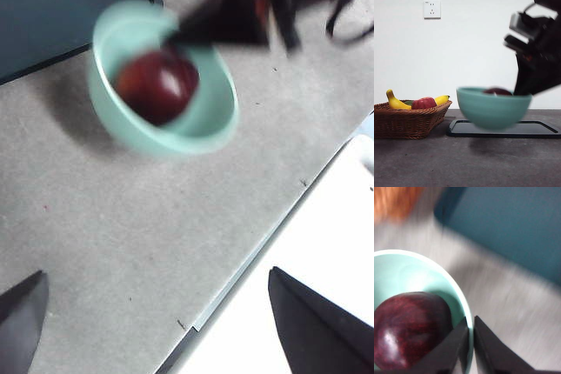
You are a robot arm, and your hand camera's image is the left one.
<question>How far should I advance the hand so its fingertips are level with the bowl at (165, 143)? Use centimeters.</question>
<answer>18.3 cm</answer>
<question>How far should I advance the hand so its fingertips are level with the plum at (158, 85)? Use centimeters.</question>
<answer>20.7 cm</answer>
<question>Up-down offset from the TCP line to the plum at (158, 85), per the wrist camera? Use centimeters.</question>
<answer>up 3.6 cm</answer>
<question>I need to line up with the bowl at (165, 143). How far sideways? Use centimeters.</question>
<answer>right 0.3 cm</answer>
